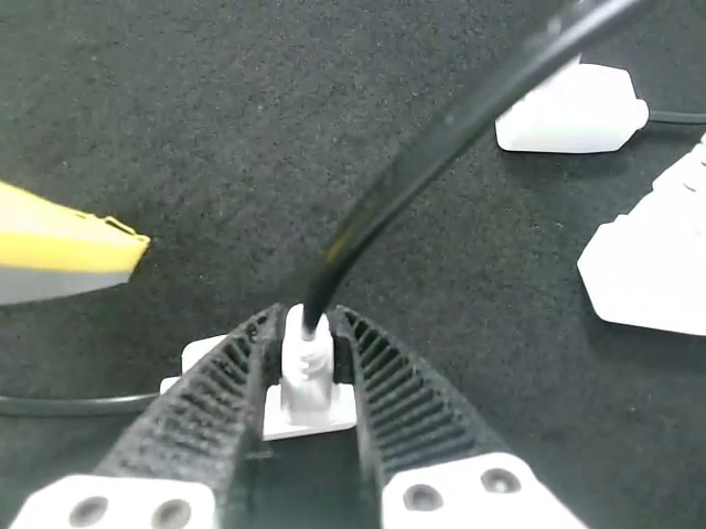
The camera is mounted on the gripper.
So which is further, pixel [330, 449] or pixel [342, 375]?

Pixel [330, 449]

I need to know: is pixel [462, 119] nearer the camera than pixel [380, 82] is? Write 1 for yes and 0 for no.

1

the depth at pixel [691, 239]?

~14 cm

What is the distance between the camera and pixel [640, 57]?

~22 cm

From the viewpoint of this shot, is pixel [129, 101] under 48 cm away? Write 1 for yes and 0 for no.

1

If you stretched a string from pixel [342, 375] straight to pixel [330, 449], how long would it be?

~4 cm

